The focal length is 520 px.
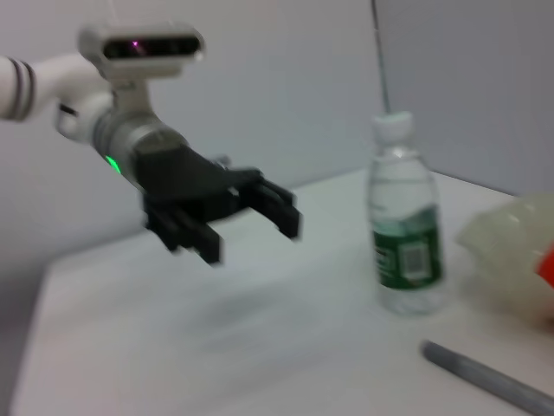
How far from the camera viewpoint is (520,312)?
438 millimetres

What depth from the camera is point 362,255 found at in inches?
23.61

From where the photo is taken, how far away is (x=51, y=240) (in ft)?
2.62

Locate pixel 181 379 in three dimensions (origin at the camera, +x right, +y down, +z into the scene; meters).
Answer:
(-0.085, 0.143, 0.443)

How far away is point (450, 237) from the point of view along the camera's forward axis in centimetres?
60.1

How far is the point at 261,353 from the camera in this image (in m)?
0.46

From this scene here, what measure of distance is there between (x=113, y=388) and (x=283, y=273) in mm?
220

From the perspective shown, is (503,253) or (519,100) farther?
(519,100)

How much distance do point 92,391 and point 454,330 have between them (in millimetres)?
309

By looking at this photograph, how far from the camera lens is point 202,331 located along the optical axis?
1.669ft

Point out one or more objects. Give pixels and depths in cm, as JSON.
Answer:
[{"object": "knife", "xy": [485, 377], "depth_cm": 35.8}, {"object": "bottle", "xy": [404, 235], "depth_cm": 43.4}]

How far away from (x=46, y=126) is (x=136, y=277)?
0.27 m

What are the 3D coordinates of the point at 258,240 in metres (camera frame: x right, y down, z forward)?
(-0.033, 0.042, 0.707)

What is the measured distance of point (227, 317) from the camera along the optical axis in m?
0.53

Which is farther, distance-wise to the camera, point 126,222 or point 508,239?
point 126,222

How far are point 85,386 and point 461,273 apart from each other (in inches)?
14.34

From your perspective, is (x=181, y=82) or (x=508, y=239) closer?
(x=508, y=239)

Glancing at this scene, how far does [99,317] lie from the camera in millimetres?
585
